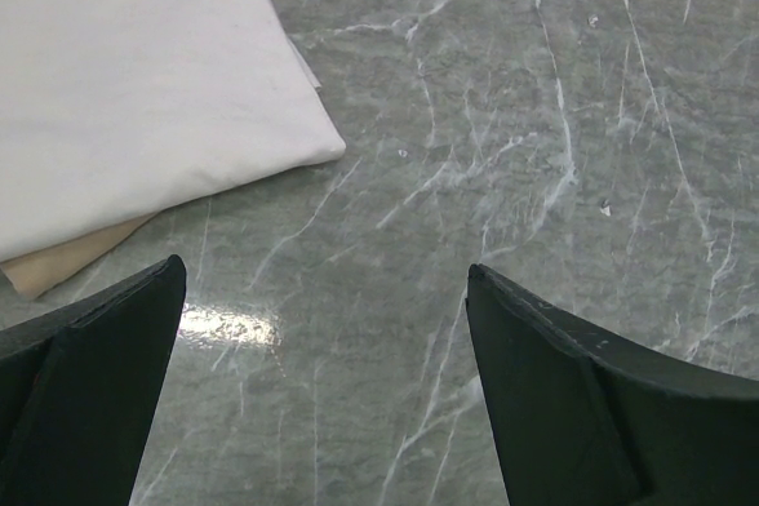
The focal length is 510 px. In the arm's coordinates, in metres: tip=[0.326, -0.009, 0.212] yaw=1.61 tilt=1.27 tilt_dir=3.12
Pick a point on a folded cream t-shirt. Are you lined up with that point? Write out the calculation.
Folded cream t-shirt: pixel (89, 70)
Where the gripper would land, going straight down: (278, 352)
Offset right in the picture ~ -0.133 m
Offset up in the picture ~ 0.163 m
Picture right, in the arm's axes = (cos(yaw), sin(yaw)) = (cos(1.61), sin(1.61)) = (-0.039, 0.999)
Picture up, in the arm's axes = (-sin(yaw), cos(yaw)) = (-0.999, -0.039)
Move = offset right * picture right + offset up * picture up = -0.133 * (-0.039, 0.999) + 0.163 * (-0.999, -0.039) = (-0.158, -0.139) m
New position = tip + move = (0.326, -0.009) + (-0.158, -0.139) = (0.168, -0.148) m
Distance to move = sqrt((-0.158)**2 + (-0.139)**2) = 0.210 m
Lined up (within 0.02 m)? 0.210 >= 0.02, so no
